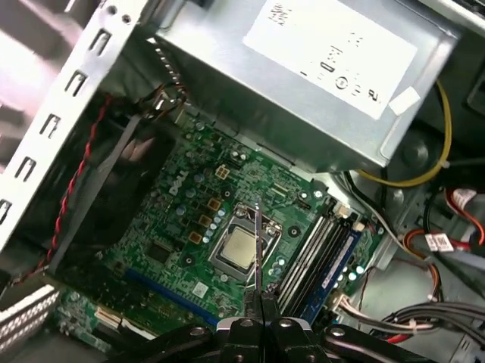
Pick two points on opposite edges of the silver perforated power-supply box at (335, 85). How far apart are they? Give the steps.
Physical size: about 15.0 cm
Edges: (187, 85), (432, 85)
Size in the image = 432 - 187 = 245 px
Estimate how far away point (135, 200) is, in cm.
22.8
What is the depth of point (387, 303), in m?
0.315
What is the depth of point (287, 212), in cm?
29.5
